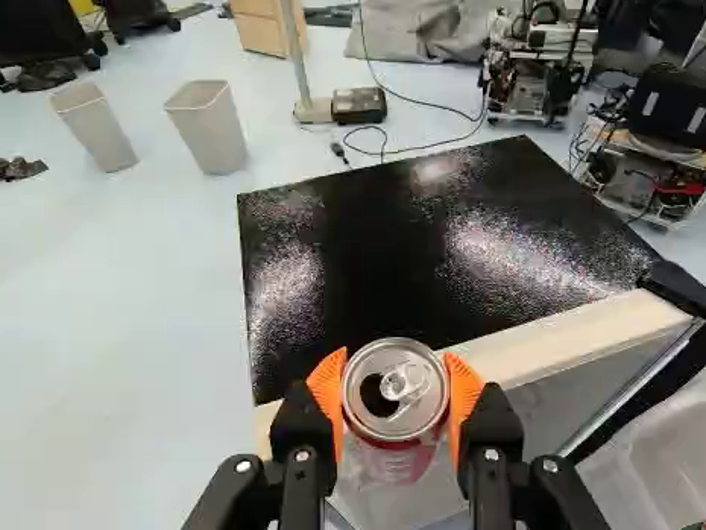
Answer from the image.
<question>Seen from the camera, which is farther off, the point at (202, 34) or the point at (141, 236)? Answer in a sentence.</question>
<answer>My answer is the point at (202, 34).</answer>
<question>Is the distance from the camera to the point at (436, 255) greater than the distance to the point at (568, 5)?</question>
<answer>no</answer>
<question>what is distance of the point at (328, 63) to the camera
Roughly is fine. Answer in a sentence.</question>
<answer>That's 3.3 metres.</answer>
<question>Length of the straight line joining the point at (568, 5) and the point at (447, 415)? Roughly is fine. Tell me briefly.</question>
<answer>Straight line: 2.5 metres.</answer>
<question>what is distance between the point at (328, 63) and the point at (141, 236)
Roughly is fine. Tell me briefly.</question>
<answer>roughly 2.2 metres</answer>
